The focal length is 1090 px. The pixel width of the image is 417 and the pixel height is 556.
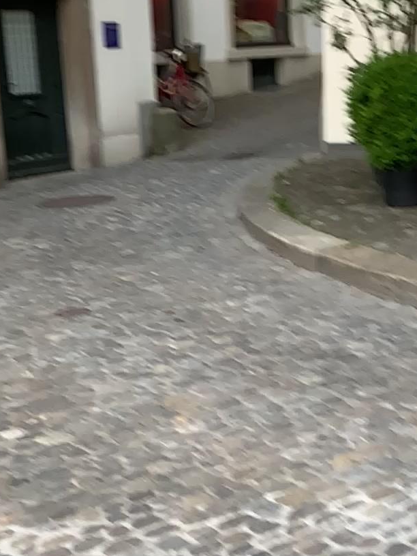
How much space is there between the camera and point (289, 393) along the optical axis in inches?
173

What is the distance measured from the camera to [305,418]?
13.4 feet

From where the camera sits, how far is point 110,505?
3.44m

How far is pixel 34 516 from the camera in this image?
340cm

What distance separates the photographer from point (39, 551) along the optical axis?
125 inches
